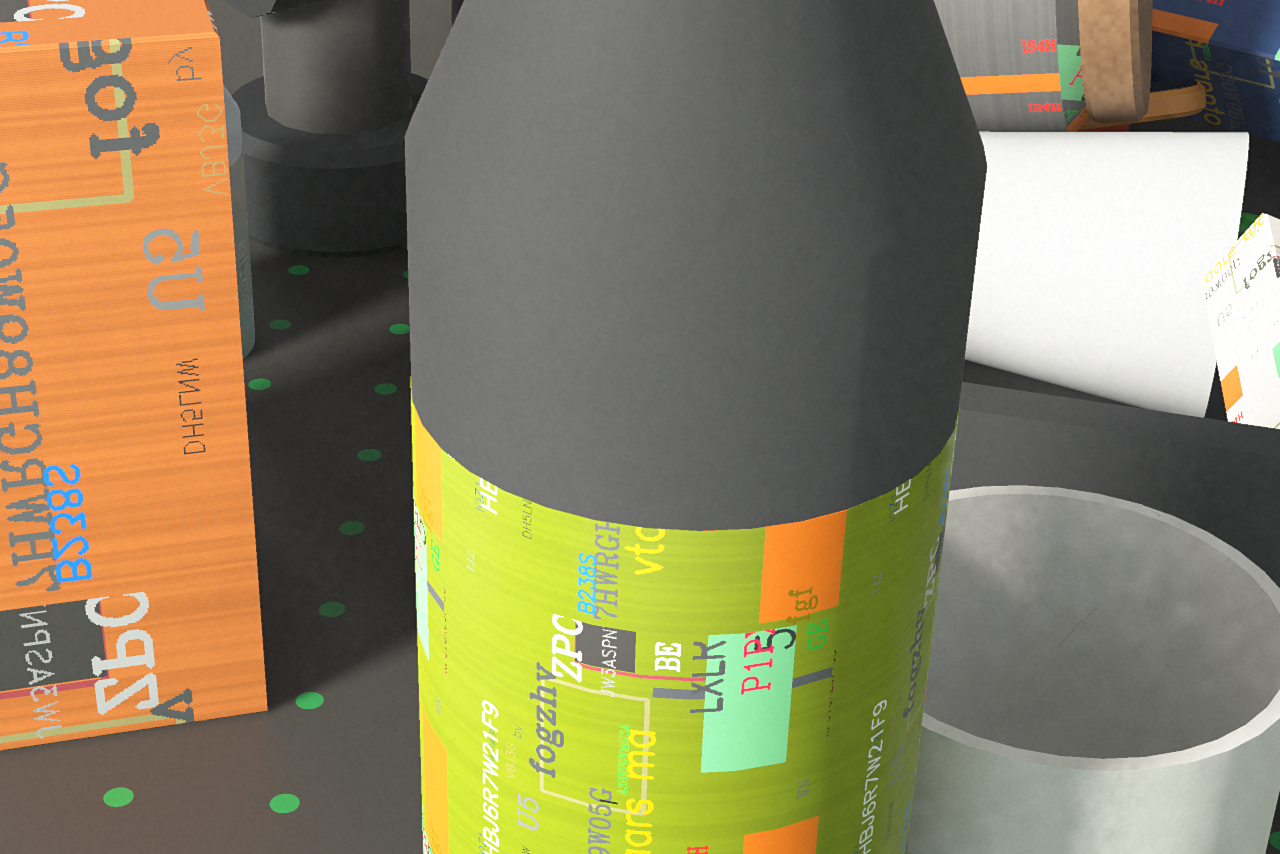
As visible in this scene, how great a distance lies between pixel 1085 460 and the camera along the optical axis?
17.90 inches

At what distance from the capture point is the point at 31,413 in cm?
43.2

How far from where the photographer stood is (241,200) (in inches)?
23.56

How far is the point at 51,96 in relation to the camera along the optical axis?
0.401 m

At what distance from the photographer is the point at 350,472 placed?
0.569m

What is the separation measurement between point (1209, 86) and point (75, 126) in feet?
1.181

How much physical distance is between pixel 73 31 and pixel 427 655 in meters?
0.152

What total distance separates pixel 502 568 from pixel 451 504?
0.012 meters

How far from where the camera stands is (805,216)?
10.29 inches

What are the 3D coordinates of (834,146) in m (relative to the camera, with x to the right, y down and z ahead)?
(0.023, -0.033, 0.262)

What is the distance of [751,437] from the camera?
27.2 centimetres

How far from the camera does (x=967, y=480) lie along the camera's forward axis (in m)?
0.464

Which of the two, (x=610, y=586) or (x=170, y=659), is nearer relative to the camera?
(x=610, y=586)

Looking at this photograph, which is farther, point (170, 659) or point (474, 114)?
point (170, 659)

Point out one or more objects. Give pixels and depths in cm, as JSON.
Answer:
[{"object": "cup", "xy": [1105, 260], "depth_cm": 55.7}]

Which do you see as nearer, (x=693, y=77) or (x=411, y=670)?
(x=693, y=77)

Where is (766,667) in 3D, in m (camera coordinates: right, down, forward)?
(0.017, 0.031, 0.292)

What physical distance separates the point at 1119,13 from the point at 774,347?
0.328 metres
